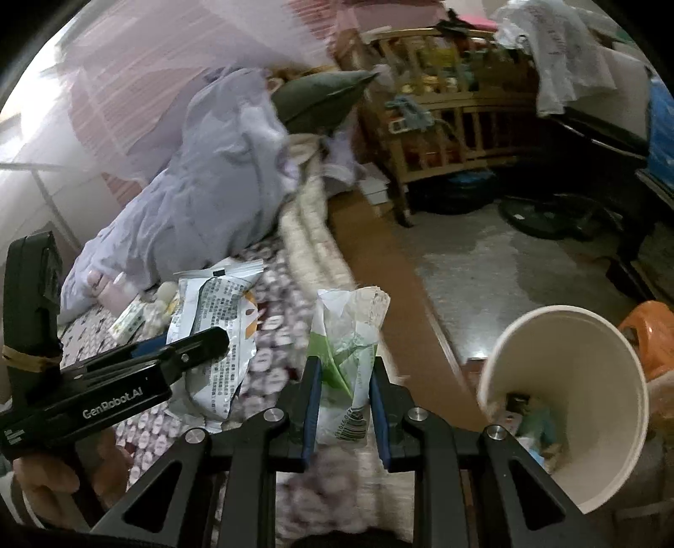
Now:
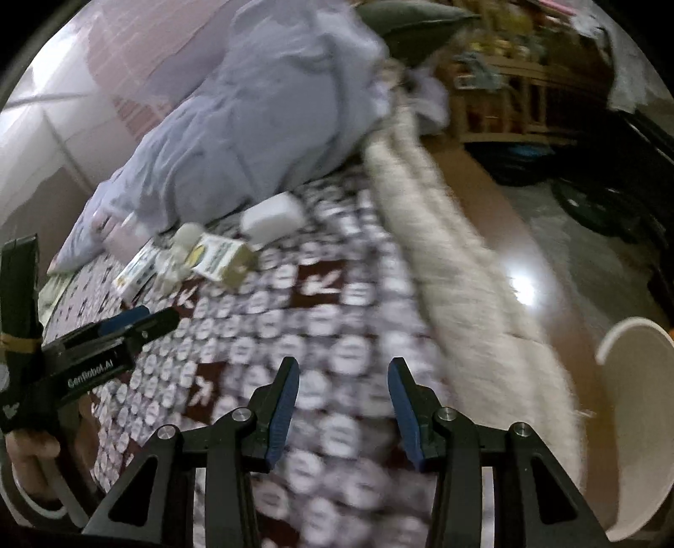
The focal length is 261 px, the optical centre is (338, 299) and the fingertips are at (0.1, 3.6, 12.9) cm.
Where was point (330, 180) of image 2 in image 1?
[264, 243]
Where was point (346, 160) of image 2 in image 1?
[272, 227]
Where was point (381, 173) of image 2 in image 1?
[286, 237]
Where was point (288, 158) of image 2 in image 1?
[231, 231]
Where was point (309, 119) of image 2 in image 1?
[240, 201]
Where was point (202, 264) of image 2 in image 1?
[178, 312]
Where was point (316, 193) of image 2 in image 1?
[254, 254]
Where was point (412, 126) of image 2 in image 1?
[314, 194]
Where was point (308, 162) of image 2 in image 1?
[245, 233]
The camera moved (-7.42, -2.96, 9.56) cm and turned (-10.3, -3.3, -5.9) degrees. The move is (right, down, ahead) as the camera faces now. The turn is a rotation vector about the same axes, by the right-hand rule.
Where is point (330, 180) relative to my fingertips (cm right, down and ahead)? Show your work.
Match in image 1: (264, 243)
Lens distortion: too large to triangulate
Depth ≈ 29.8 cm
Right of the camera ≈ -1.0 cm
Down from the camera ≈ -14.7 cm
From the fingertips = (right, down, depth) - fingertips = (-1.0, -14.7, 29.8) - (0.1, 3.6, 12.9) = (-1.1, -18.3, 16.9) cm
Would the fingertips close on that exact spot? no
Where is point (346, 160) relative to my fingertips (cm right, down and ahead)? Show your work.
Match in image 1: (272, 227)
Lens distortion: too large to triangulate
Depth ≈ 27.0 cm
Right of the camera ≈ 0.9 cm
Down from the camera ≈ -16.0 cm
From the fingertips = (right, down, depth) - fingertips = (0.9, -16.0, 27.0) - (0.1, 3.6, 12.9) = (0.8, -19.6, 14.1) cm
Would the fingertips close on that exact spot? no
